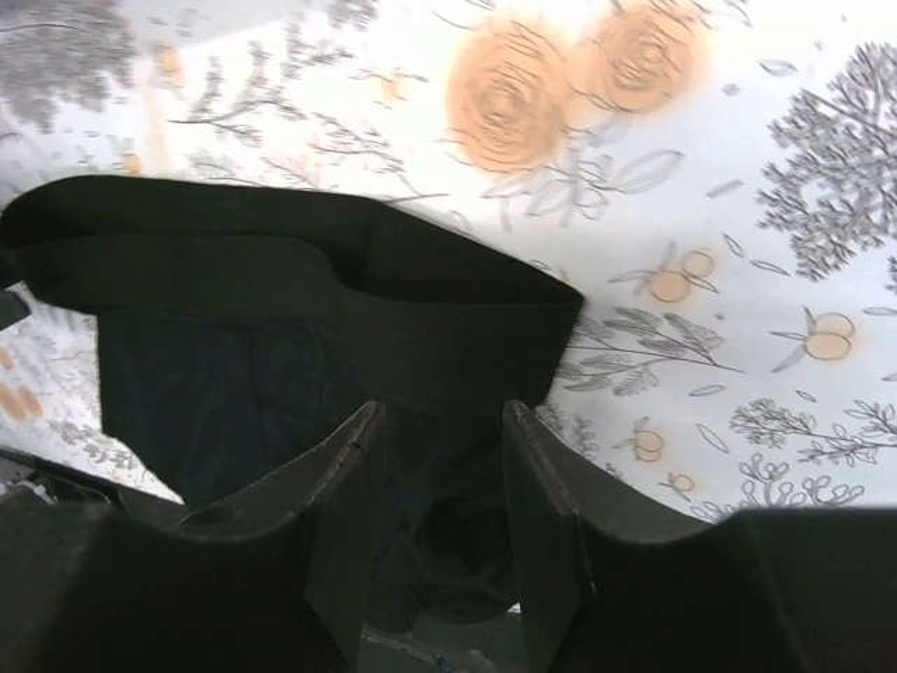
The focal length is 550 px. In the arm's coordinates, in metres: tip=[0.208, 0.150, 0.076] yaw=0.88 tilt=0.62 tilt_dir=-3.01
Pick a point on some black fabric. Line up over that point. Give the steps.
Black fabric: pixel (259, 311)
Where the gripper would land: (500, 354)
Gap right in the image ≈ -0.125 m
Gap up in the image ≈ -0.017 m, ignoring height (the point only appears above the landing spot because of the viewpoint)
Image right, in the arm's axes = (cos(yaw), sin(yaw)) = (cos(0.88), sin(0.88)) = (0.637, 0.771)
Image up, in the arm's axes = (-sin(yaw), cos(yaw)) = (-0.771, 0.637)
Move = gap right × image right + gap up × image up = -0.125 × (0.637, 0.771) + (-0.017) × (-0.771, 0.637) = (-0.067, -0.107) m
Target = tip + move = (0.208, 0.150) + (-0.067, -0.107) = (0.141, 0.043) m
Length of the move = √((-0.067)² + (-0.107)²) = 0.126 m
Lined up already (within 0.02 m)? 0.126 ≥ 0.02, so no
